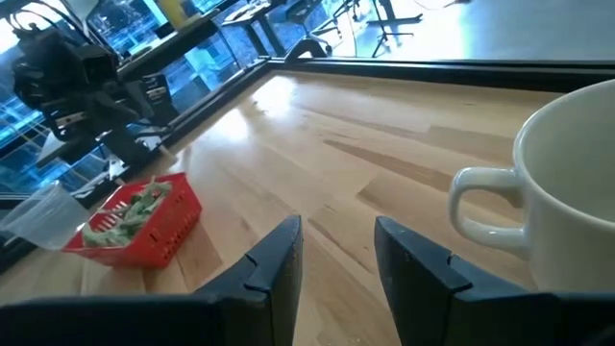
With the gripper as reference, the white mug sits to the right.
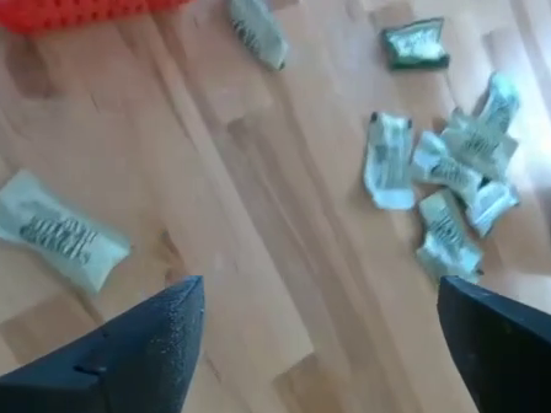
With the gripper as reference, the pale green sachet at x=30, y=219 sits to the left.
